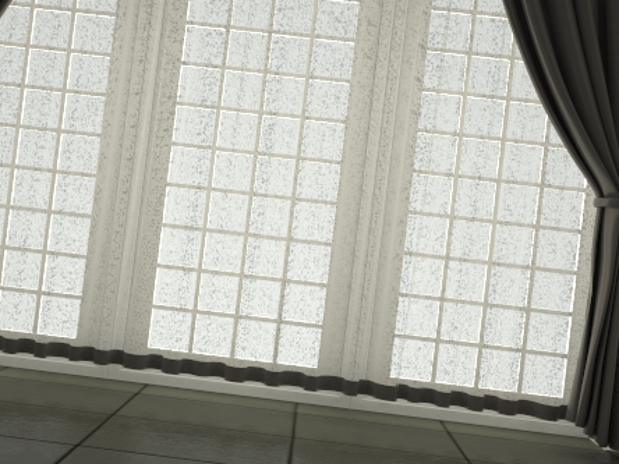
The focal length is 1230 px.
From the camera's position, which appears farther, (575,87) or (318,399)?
(318,399)

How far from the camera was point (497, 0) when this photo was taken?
4.72 metres

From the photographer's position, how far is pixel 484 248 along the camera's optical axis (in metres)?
4.78

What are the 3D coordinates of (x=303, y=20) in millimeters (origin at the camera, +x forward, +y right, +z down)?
(4784, -25, -827)

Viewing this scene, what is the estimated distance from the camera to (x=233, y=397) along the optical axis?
496cm

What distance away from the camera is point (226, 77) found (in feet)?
15.7

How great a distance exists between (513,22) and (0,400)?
229 centimetres

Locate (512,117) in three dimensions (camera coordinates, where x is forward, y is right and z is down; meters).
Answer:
(4.74, 0.77, -0.44)

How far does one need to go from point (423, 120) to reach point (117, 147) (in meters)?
1.28

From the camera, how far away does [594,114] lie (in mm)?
4485

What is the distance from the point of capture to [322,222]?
4781 mm

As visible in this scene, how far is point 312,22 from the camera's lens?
473 cm

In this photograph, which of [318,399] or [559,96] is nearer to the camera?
[559,96]

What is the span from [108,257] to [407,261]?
1.16 meters

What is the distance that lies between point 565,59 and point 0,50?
7.10ft

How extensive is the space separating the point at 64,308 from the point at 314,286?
0.98 metres

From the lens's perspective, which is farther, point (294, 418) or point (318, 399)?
point (318, 399)

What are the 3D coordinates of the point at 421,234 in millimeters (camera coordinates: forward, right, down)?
(4792, 433, 10)

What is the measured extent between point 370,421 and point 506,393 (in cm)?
53

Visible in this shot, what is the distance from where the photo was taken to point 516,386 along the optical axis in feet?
15.4

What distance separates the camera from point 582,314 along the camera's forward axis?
15.7ft
